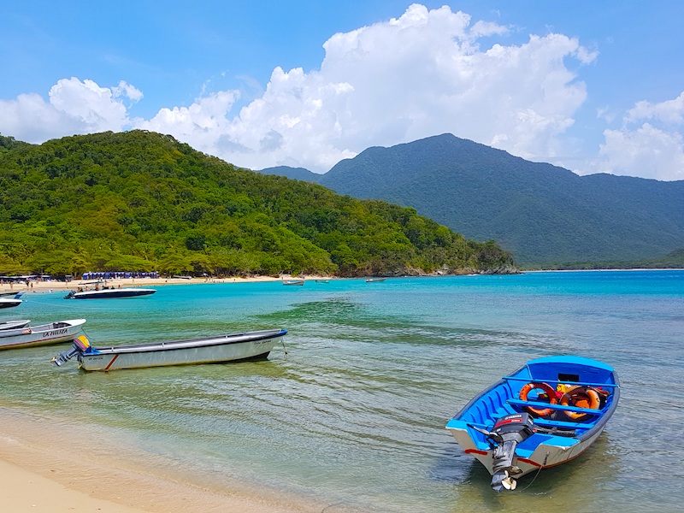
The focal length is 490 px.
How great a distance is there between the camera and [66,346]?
66.6 feet

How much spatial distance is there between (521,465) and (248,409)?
20.6 ft

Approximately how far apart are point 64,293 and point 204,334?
5263 cm

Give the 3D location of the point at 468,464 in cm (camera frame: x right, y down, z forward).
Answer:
(203, 333, 783)

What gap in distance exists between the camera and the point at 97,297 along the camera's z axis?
183 ft

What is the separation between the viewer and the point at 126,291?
188 feet

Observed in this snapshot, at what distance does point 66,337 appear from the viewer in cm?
2050

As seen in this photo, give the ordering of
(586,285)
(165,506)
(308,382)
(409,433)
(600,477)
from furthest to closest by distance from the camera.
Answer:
(586,285)
(308,382)
(409,433)
(600,477)
(165,506)

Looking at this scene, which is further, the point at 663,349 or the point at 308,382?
the point at 663,349

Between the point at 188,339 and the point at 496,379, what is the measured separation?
10067 mm

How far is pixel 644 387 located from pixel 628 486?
6.84 meters

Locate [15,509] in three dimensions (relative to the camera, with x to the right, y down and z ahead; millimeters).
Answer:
(-3820, 2959, 5734)

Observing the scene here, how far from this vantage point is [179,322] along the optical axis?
2884 cm

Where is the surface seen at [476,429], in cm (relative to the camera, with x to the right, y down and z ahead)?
(192, 247, 700)

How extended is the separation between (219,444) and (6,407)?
5970 millimetres

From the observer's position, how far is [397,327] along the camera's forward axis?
26.4 meters

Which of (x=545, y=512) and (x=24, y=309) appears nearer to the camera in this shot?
(x=545, y=512)

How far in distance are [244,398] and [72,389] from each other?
4.95m

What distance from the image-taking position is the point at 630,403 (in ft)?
37.0

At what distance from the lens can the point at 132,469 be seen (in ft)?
24.6

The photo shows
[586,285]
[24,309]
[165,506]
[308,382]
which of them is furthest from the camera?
[586,285]

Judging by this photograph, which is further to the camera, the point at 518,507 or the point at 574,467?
the point at 574,467

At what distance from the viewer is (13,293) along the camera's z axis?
55062mm
